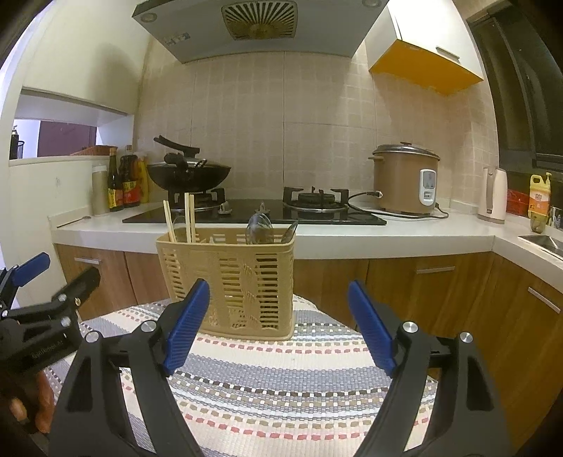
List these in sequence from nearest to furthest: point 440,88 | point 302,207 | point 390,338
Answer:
point 390,338, point 302,207, point 440,88

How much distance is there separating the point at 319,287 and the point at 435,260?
311 millimetres

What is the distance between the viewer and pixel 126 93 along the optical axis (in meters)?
0.749

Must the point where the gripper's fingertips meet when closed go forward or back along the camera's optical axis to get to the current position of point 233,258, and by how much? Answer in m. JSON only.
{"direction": "forward", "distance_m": 0.116}

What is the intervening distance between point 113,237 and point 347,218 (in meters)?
0.611

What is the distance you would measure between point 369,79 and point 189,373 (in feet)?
4.134

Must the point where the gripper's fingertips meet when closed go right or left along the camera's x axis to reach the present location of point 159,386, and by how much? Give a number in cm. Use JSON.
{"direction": "left", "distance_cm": 3.7}

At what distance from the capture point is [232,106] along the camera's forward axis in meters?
0.890

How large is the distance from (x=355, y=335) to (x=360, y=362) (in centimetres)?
5.4

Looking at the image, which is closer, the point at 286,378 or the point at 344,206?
the point at 286,378

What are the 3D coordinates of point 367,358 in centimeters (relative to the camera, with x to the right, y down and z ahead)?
(11.3, 16.7, 22.8)

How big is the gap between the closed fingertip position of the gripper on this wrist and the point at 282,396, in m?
0.157

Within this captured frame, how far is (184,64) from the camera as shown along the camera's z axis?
820 mm

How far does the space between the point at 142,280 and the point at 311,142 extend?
33.90 inches

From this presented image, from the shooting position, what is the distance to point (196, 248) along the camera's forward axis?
24.6 centimetres

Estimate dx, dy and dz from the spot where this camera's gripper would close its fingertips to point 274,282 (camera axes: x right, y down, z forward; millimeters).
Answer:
(-8, 27, 123)

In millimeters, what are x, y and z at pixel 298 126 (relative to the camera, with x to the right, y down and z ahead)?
(81, -473, 913)

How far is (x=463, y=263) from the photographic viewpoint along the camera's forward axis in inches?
17.63

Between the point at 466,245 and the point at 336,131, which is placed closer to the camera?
the point at 466,245

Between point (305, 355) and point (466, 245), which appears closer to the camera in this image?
point (305, 355)

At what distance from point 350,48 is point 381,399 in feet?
4.003

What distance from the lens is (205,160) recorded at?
0.557 m

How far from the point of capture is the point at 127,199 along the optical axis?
788mm

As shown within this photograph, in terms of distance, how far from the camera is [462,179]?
2.803 feet

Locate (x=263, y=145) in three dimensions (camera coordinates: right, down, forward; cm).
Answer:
(-7.6, -38.1, 93.7)

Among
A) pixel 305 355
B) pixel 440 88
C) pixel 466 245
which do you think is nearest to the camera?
pixel 305 355

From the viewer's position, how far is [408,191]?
2.096ft
